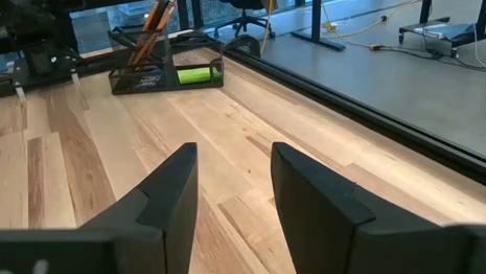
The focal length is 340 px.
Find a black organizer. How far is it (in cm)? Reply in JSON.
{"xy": [151, 76], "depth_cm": 61.5}
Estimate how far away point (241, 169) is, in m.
0.382
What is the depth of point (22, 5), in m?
0.507
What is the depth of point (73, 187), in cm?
38.4
